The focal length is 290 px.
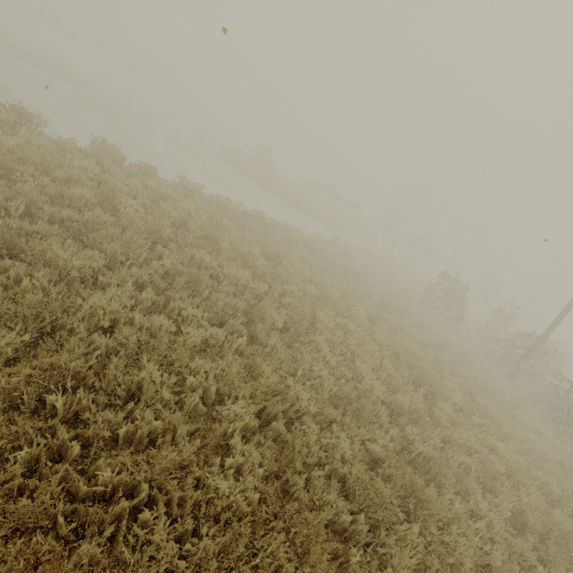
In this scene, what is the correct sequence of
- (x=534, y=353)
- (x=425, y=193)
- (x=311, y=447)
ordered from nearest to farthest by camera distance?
(x=311, y=447)
(x=534, y=353)
(x=425, y=193)

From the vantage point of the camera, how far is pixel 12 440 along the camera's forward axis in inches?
108

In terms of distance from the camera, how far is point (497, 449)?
24.5ft

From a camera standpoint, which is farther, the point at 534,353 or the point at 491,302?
the point at 491,302

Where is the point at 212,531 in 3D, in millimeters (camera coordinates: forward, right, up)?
(2523, -651, -2157)

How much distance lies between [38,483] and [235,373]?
7.61ft

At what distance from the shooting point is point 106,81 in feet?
84.2

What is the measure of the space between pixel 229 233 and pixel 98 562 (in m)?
8.71

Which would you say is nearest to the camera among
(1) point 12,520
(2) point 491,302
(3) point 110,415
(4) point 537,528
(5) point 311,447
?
(1) point 12,520

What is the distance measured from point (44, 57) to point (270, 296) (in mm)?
24534

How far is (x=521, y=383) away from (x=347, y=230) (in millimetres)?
21913

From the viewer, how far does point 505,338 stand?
1570cm

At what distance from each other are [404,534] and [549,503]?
5.98 m

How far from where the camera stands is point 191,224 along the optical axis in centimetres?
795

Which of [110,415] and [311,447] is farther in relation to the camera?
[311,447]

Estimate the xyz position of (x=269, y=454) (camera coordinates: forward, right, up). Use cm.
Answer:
(411, -24, -241)

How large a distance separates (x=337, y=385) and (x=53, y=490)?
4203mm

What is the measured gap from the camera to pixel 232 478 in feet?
10.5

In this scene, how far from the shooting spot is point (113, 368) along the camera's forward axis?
3344mm

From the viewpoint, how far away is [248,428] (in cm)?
405
